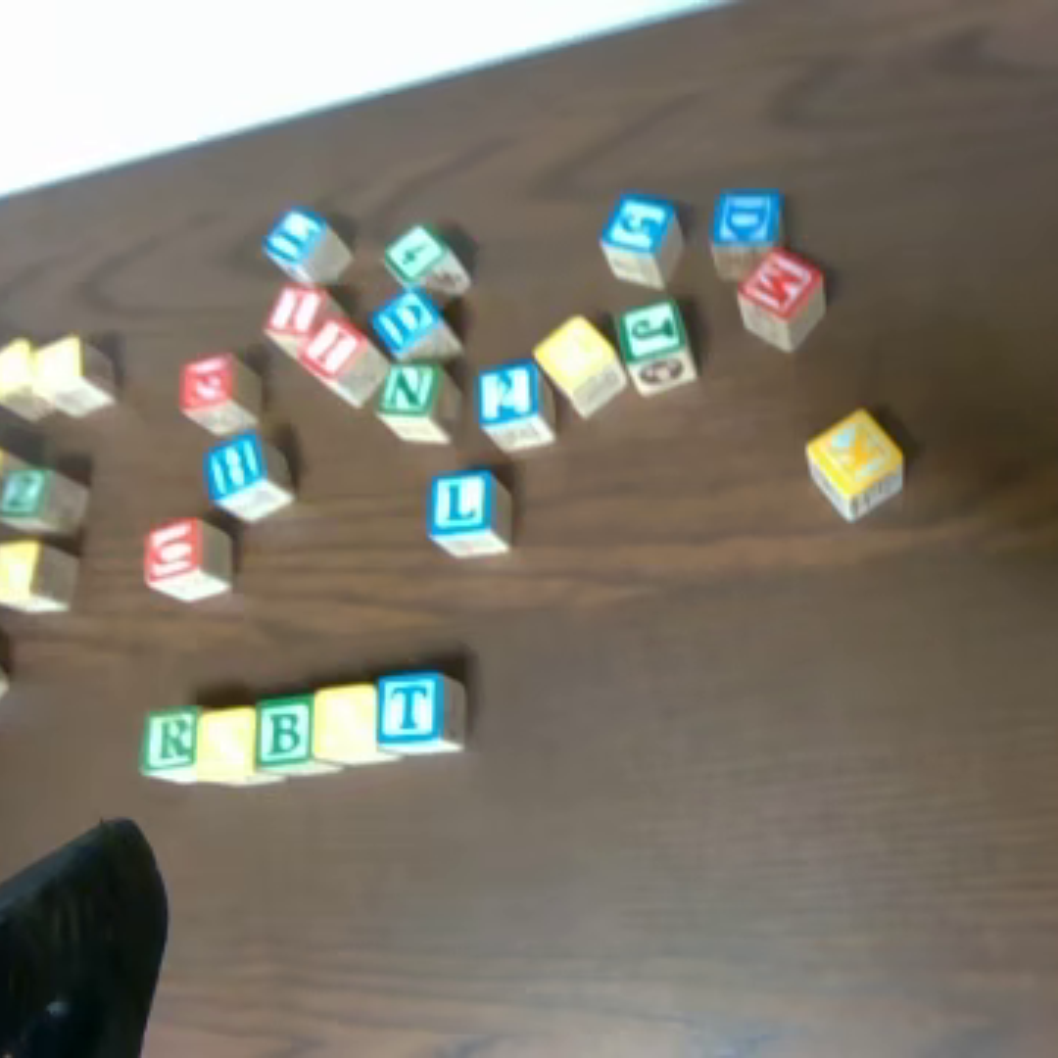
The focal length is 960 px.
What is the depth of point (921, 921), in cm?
36.5
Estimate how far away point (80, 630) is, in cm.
51.5
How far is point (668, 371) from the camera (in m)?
0.46
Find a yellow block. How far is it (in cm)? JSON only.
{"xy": [342, 703], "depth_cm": 42.3}
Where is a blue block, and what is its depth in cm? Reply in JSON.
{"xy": [747, 221], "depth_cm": 45.8}
